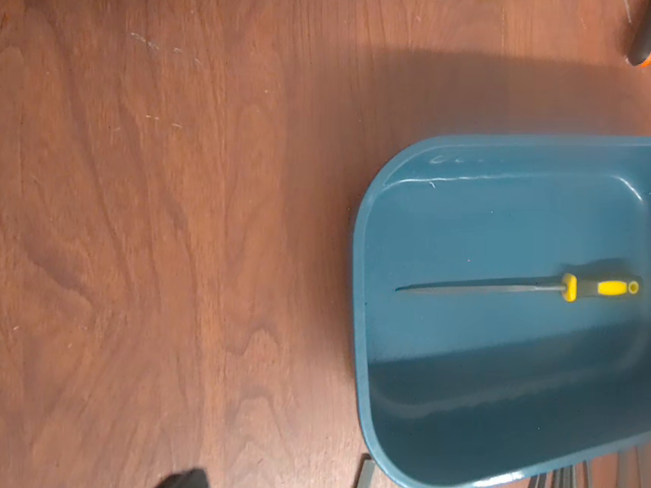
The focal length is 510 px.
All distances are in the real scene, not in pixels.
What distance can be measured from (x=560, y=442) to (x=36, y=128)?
0.31 meters

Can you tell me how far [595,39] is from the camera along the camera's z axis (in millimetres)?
321

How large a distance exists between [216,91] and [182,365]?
0.13 m

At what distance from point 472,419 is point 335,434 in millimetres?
82

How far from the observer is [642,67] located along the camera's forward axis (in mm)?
329

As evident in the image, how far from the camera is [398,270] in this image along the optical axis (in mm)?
305

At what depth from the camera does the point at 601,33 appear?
1.055 ft

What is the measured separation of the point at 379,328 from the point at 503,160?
118 millimetres

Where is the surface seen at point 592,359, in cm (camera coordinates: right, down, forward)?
(18.3, 7.6, 32.8)

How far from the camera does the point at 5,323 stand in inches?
11.07

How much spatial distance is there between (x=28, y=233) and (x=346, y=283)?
5.96 inches

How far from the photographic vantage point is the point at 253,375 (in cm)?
30.1

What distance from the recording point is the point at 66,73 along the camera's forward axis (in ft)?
0.91

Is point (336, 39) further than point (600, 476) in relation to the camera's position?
No

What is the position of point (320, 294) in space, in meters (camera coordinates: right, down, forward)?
(0.000, 0.026, 0.303)

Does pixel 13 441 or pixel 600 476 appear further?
pixel 600 476

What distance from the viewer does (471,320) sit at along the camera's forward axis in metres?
0.32

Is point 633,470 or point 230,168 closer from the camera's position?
point 230,168

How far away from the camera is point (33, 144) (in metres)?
0.28

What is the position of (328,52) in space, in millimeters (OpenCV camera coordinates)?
(3, -103, 293)

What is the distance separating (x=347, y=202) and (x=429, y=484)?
144mm
